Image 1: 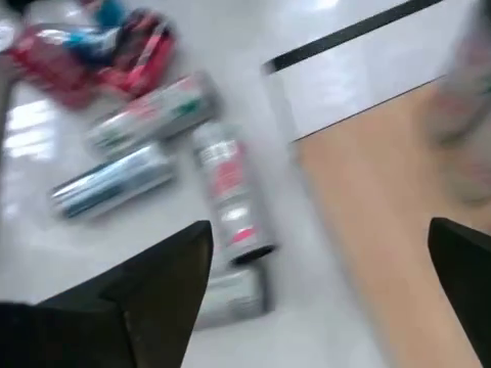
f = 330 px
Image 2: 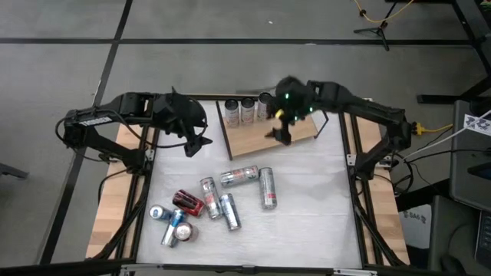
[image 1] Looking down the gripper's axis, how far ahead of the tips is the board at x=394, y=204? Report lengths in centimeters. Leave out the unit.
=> 20.9
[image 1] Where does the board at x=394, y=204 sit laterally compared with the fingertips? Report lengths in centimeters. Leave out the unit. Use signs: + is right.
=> +9.4
